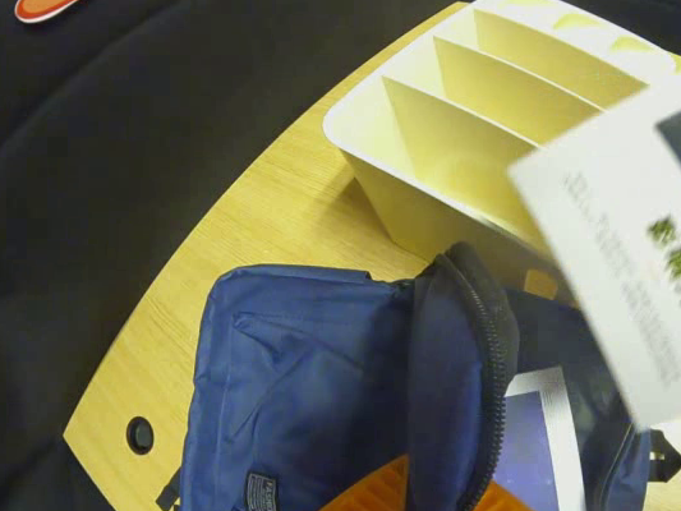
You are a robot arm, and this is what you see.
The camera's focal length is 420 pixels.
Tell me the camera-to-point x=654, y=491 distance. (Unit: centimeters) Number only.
22.7
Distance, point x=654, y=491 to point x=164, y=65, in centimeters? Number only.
65.6
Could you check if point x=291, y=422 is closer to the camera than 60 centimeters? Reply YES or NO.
YES.
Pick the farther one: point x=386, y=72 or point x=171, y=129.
point x=171, y=129
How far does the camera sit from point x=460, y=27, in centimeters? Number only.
36.9
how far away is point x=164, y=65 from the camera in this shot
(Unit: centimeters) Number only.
34.0
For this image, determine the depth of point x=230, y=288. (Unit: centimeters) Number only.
36.5
